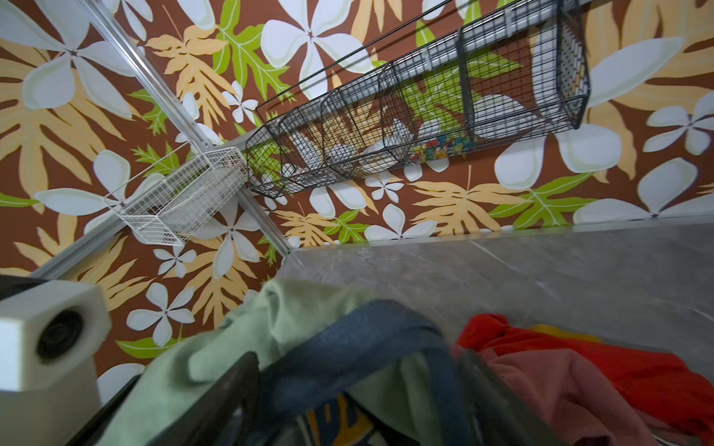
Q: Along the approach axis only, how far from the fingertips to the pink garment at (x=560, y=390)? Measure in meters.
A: around 0.083 m
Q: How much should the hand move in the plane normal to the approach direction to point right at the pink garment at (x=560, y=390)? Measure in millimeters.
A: right 199 mm; down 157 mm
